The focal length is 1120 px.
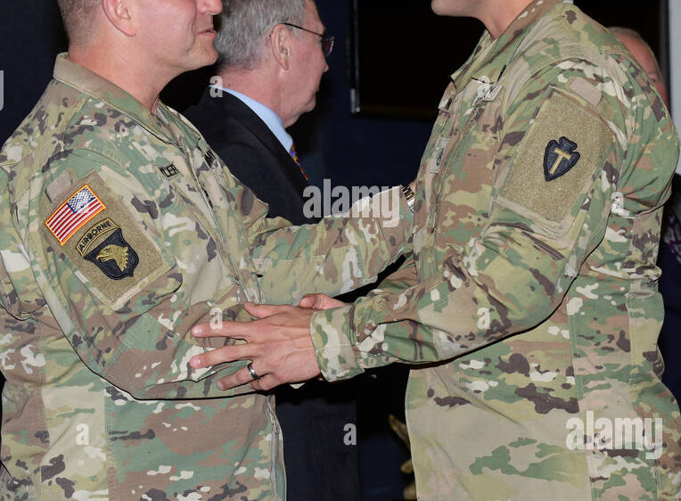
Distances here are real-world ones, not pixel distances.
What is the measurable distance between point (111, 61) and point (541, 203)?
0.74 metres

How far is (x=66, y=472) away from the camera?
165 cm

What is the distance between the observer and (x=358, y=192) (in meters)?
3.86

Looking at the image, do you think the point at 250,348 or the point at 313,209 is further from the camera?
the point at 313,209

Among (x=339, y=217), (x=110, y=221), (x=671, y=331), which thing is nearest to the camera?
(x=110, y=221)

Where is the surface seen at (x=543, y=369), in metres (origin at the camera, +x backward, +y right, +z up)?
(-1.71, 0.31, -0.18)

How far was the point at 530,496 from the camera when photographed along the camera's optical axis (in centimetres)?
168

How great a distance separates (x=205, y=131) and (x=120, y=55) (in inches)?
22.5

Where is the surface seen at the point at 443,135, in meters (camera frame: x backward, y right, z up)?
(-1.91, 0.18, 0.20)

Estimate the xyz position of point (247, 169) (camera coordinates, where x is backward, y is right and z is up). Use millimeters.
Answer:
(-2323, -193, 167)

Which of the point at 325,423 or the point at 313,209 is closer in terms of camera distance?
the point at 325,423

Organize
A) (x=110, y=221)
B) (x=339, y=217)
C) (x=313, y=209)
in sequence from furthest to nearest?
(x=313, y=209), (x=339, y=217), (x=110, y=221)

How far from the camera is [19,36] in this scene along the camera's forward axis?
3.42m

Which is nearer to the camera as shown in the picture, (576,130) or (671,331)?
(576,130)

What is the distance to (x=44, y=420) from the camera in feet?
5.48

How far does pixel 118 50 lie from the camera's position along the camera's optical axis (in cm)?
185

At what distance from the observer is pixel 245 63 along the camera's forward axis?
2.50 m

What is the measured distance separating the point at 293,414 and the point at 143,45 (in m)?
0.82

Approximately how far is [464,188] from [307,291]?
1.69 feet

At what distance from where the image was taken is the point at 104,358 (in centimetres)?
163

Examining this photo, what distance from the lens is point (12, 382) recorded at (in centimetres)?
174

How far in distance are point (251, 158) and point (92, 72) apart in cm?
59

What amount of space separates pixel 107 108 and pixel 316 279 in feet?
1.95
